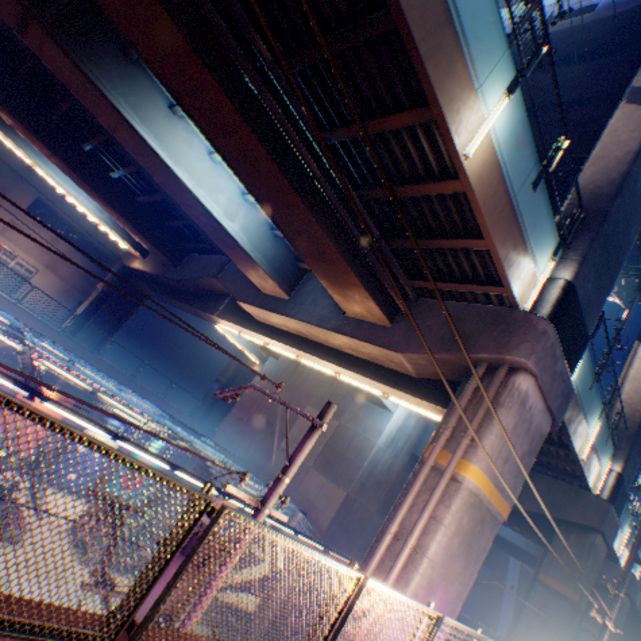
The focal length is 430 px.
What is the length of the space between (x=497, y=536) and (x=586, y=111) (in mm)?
30507

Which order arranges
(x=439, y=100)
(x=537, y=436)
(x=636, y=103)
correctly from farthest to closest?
(x=636, y=103) > (x=537, y=436) > (x=439, y=100)

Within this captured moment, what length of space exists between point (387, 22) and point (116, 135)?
10.5 meters

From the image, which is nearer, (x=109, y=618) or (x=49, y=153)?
(x=109, y=618)

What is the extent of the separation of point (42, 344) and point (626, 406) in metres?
27.0

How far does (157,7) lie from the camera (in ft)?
25.5

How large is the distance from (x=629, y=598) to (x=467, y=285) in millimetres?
30482

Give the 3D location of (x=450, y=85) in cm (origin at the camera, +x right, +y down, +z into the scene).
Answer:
(238, -431, 790)

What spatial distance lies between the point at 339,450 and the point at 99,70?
20231mm

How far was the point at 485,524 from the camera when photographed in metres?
11.1

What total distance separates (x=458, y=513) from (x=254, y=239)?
11134 millimetres

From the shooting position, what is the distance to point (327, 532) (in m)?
22.1

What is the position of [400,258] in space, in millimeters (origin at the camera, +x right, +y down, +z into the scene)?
(2447, -1900, 13228)

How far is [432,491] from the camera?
10091 mm

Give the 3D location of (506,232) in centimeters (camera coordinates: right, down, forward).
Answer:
(446, -209, 1032)

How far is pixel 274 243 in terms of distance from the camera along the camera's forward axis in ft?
54.6

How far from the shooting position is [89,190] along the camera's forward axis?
22769 millimetres

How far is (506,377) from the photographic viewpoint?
1110 centimetres

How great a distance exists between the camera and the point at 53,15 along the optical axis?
36.0 feet

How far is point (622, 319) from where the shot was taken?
66.6 feet

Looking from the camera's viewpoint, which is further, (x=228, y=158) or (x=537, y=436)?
(x=537, y=436)

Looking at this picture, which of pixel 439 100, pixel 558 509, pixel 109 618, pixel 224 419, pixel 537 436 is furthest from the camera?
pixel 224 419
